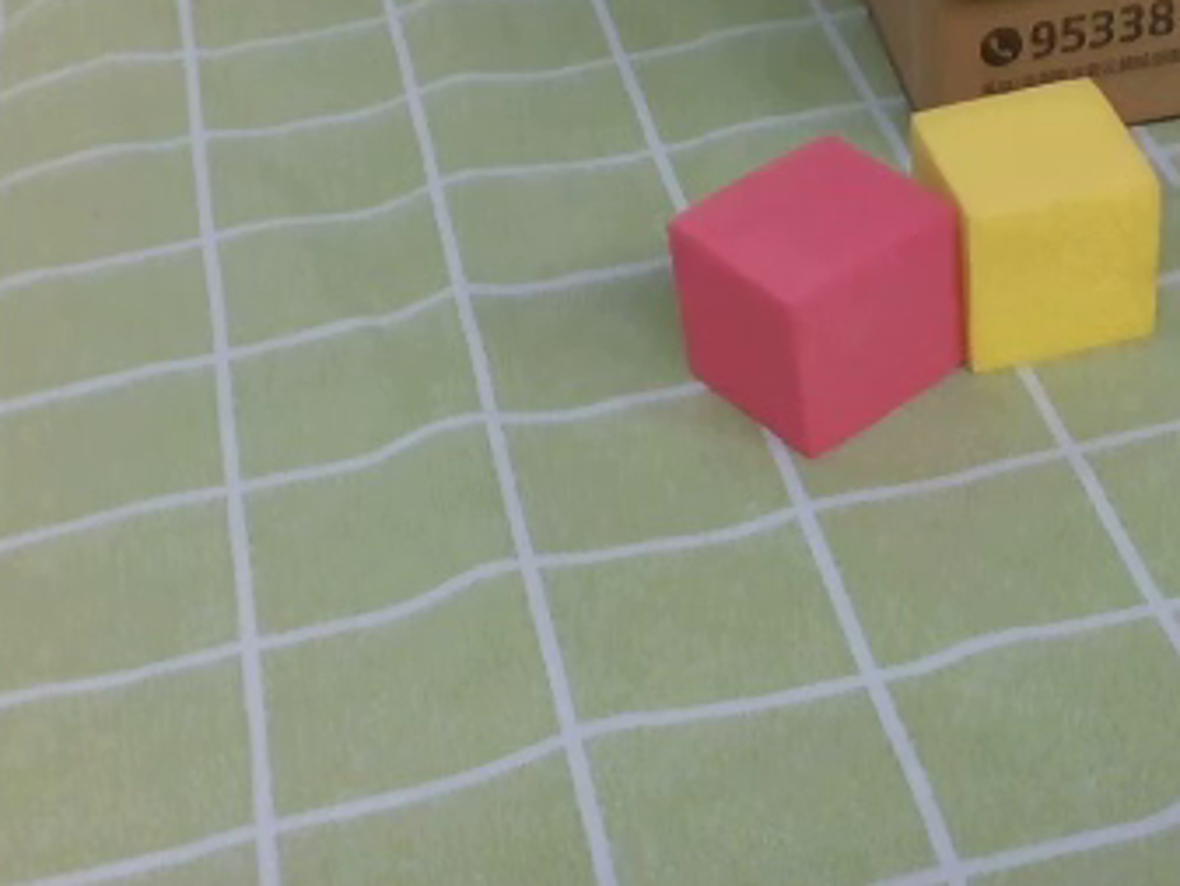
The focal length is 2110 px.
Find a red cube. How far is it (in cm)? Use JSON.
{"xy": [817, 271], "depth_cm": 36.0}
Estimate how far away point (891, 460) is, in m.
0.377
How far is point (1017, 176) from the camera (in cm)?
37.6
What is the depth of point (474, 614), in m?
0.356
